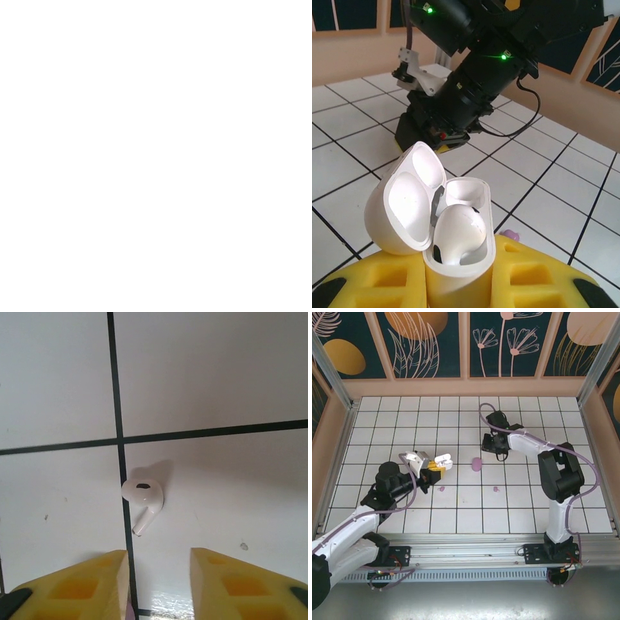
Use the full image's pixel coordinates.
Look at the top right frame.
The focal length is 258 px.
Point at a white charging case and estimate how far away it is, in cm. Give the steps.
Position in the image: (410, 209)
Endpoints: (384, 175), (492, 263)
Size in pixels = sqrt((492 - 384)^2 + (263 - 175)^2) = 139 px
Actual size: about 4.1 cm
Depth = focal length * actual size / size in pixels = 258 * 4.1 / 139 = 7.6 cm
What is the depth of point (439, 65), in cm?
85.2
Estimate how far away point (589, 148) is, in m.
0.607
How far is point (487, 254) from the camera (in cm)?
7.1
